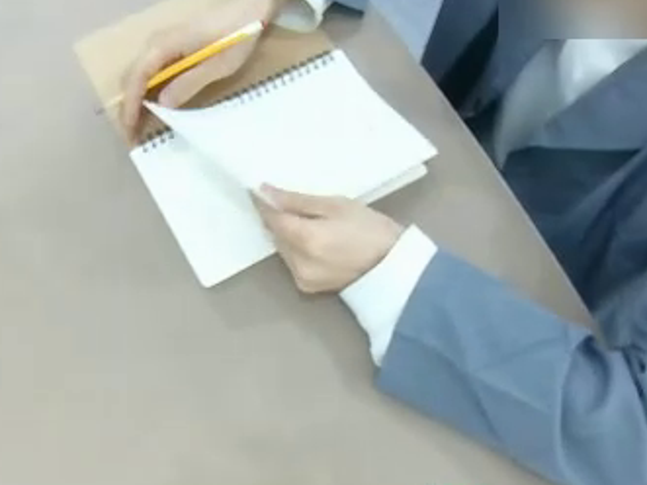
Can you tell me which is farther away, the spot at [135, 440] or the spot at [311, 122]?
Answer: the spot at [311, 122]
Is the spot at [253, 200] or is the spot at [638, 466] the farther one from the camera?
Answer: the spot at [253, 200]
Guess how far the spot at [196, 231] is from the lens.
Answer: roughly 56.3 centimeters
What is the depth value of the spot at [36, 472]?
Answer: roughly 48.6 centimeters
